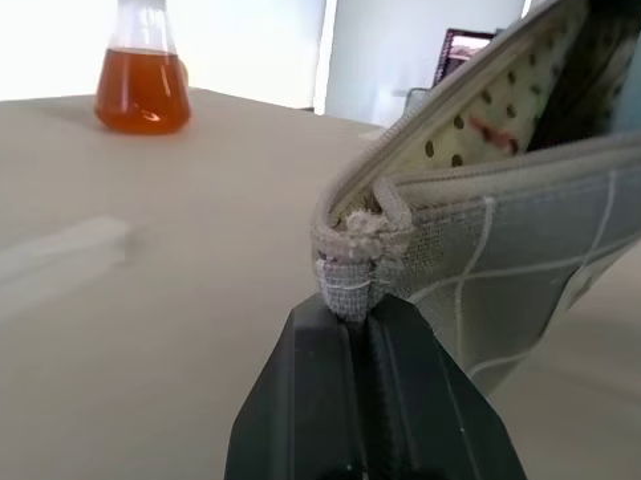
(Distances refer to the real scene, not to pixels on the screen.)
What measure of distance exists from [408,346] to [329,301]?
15 millimetres

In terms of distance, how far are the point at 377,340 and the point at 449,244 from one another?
1.20 inches

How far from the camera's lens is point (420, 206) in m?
0.089

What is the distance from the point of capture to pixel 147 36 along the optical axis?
55.3 cm

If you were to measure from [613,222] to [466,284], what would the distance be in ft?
0.133

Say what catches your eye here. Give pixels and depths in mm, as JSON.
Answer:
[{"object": "soft grey plaid pouch", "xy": [507, 253], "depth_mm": 106}]

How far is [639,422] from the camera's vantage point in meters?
0.204

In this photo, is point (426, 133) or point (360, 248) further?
point (426, 133)

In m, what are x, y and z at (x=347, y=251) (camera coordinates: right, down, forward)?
(0.004, 0.002, 0.077)

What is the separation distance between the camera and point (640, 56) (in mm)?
151

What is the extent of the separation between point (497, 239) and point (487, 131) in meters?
0.036

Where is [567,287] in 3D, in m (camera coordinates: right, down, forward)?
(0.062, 0.012, 0.133)

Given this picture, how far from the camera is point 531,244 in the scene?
108mm

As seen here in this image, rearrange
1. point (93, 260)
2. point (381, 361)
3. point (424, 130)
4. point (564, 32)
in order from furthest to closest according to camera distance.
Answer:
1. point (93, 260)
2. point (564, 32)
3. point (424, 130)
4. point (381, 361)

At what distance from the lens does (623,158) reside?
0.354ft

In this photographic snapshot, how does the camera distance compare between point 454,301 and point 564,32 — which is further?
point 564,32

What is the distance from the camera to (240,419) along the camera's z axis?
6.5 centimetres

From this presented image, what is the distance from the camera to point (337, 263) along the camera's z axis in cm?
7.8
